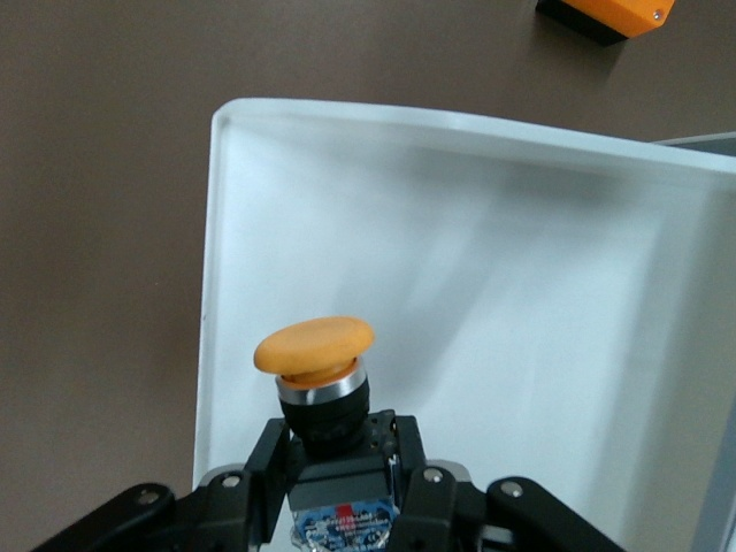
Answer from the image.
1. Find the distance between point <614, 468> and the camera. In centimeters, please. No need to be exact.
23
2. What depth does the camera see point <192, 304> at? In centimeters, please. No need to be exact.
40
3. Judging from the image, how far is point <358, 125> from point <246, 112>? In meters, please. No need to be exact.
0.04
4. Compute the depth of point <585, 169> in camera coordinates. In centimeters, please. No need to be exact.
17
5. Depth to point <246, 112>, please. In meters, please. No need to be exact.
0.15
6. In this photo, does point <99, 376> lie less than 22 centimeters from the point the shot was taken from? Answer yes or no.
no
